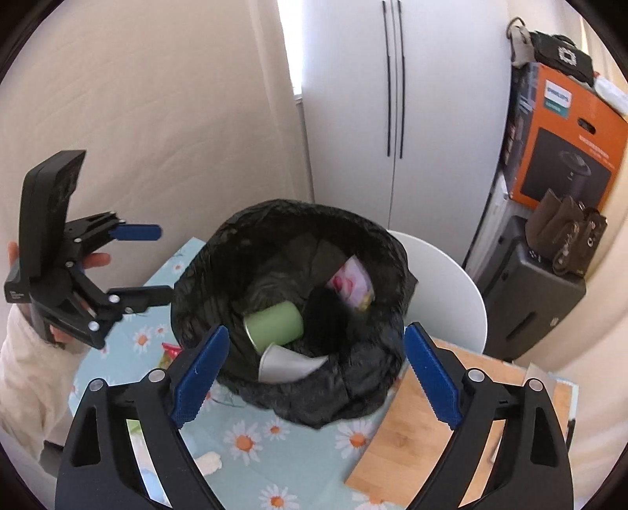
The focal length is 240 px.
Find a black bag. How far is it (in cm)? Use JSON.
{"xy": [196, 275], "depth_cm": 25.9}
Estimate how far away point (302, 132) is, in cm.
121.6
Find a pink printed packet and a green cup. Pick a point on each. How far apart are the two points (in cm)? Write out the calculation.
Pink printed packet: at (351, 285), depth ≈ 31.8 cm
Green cup: at (277, 320), depth ≈ 34.5 cm
Offset in the image plane ≈ 11.8 cm
Depth offset = 34.5 - 31.8 = 2.7 cm
Total distance = √(offset in the image plane² + depth offset²) = √(11.8² + 2.7²) = 12.1 cm
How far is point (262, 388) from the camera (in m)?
0.15
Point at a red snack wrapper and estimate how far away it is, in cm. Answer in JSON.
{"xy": [171, 349], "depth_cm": 34.9}
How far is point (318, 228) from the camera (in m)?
0.34
